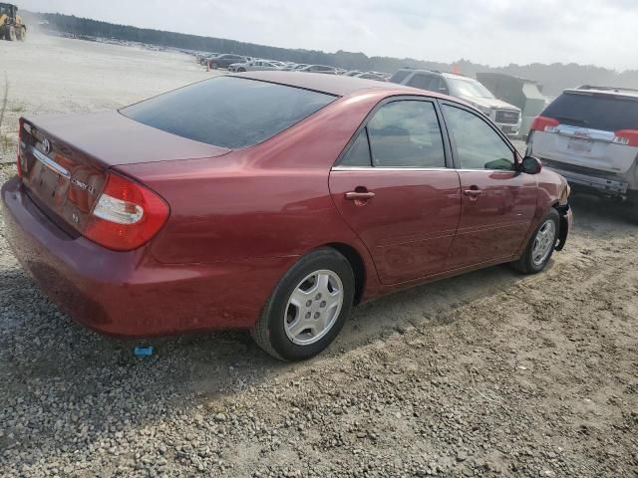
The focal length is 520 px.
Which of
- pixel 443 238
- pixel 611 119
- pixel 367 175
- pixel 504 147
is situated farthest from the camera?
pixel 611 119

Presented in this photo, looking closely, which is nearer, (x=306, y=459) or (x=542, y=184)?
(x=306, y=459)

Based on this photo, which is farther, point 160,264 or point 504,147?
point 504,147

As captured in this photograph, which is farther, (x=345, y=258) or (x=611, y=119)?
(x=611, y=119)

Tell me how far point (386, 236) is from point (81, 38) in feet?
279

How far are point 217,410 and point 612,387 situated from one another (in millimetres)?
2457

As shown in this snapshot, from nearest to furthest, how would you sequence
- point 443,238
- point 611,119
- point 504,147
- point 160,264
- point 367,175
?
point 160,264 → point 367,175 → point 443,238 → point 504,147 → point 611,119

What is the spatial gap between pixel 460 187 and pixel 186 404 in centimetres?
229

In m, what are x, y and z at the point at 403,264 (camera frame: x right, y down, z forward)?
(0.56, 0.17, 3.46)

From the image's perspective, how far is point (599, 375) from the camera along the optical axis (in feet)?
11.2

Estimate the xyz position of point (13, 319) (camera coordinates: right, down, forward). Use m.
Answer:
(-1.80, 0.47, 3.07)

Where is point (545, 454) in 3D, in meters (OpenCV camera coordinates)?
(1.14, 1.08, 2.61)

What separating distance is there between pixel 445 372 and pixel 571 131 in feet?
17.9

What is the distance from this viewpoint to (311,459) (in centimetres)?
238

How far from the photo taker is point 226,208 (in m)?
2.42

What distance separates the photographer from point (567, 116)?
7.47 metres

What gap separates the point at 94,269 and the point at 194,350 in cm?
98

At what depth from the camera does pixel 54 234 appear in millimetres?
2518

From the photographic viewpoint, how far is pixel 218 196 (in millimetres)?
2404

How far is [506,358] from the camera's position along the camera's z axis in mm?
3477

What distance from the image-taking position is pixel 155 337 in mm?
2469

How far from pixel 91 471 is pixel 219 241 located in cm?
110

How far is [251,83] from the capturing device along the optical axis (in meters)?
3.54
